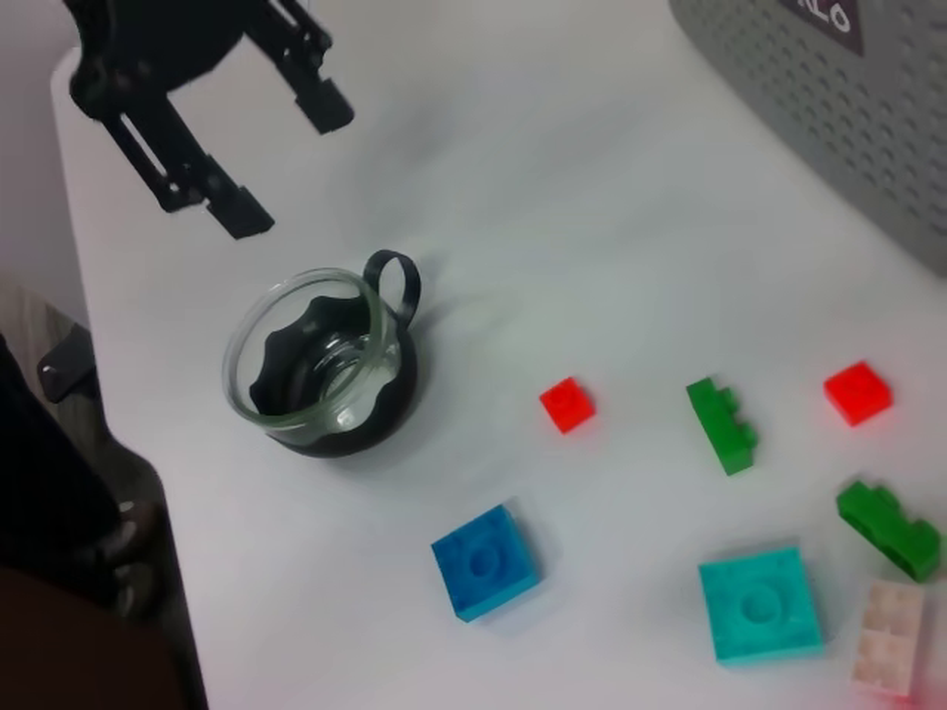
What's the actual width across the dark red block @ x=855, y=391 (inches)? 0.7 inches
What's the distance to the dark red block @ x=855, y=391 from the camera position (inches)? 11.9 inches
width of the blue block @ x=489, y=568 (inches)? 1.3 inches
